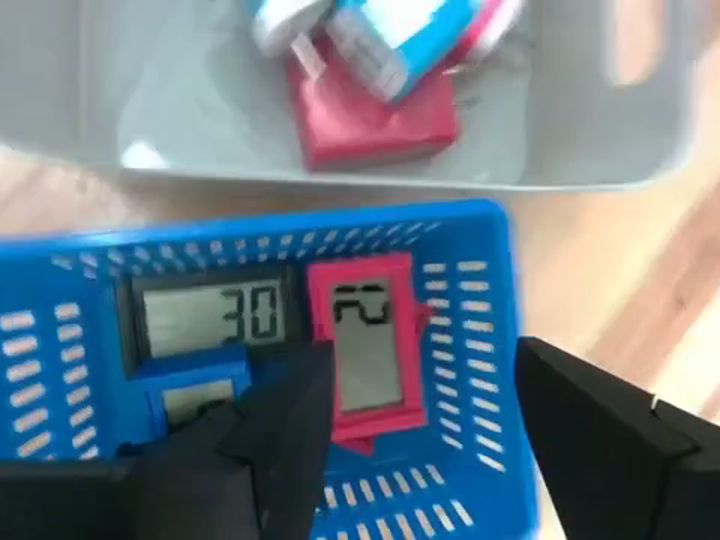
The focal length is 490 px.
[INFO] left or right from the gripper to the black timer seen at (x=212, y=314): left
[INFO] the blue bin seen at (x=8, y=285) distance from fingertips (mm): 112
[INFO] distance camera to the grey tray seen at (x=641, y=135) (mm): 151
[INFO] wrist-cam TCP alignment to the grey tray seen at (x=641, y=135) (mm; positive means right and up): [+69, +45]
[INFO] depth at the red timer seen at (x=371, y=353) (mm): 166
